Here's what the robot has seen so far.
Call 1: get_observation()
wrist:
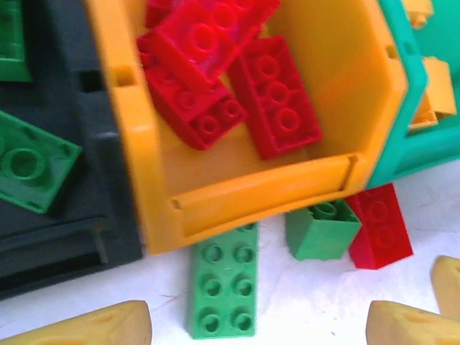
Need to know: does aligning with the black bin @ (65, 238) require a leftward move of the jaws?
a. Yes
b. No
a. Yes
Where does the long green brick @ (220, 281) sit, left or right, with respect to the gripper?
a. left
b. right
a. left
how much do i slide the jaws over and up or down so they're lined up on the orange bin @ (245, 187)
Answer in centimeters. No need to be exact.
Left by 1 cm, up by 1 cm.
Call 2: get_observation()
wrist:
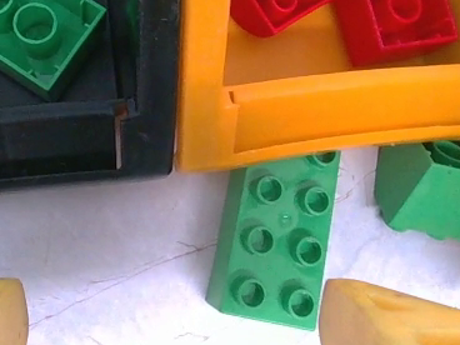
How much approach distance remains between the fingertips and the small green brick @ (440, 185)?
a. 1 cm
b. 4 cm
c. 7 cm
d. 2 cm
c. 7 cm
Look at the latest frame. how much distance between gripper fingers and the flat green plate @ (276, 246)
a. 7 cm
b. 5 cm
a. 7 cm
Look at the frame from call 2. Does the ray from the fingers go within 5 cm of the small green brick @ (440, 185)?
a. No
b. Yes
a. No
